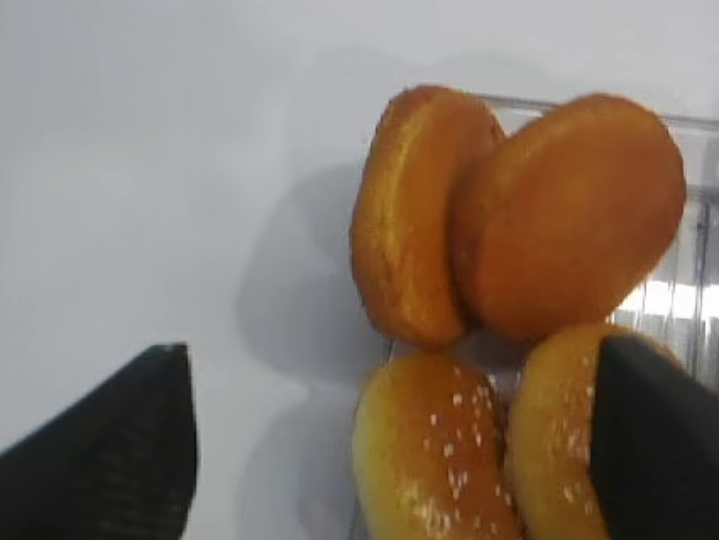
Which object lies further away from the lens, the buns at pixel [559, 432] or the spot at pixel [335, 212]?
Looks like the spot at pixel [335, 212].
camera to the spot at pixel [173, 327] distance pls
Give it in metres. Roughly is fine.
Looks like 0.37 m.
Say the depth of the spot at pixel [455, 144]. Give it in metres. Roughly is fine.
The depth is 0.29 m.
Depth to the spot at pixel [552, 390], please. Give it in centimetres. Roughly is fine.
Depth: 27 cm.
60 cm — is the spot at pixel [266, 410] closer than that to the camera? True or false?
true
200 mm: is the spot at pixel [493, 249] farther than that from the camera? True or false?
true
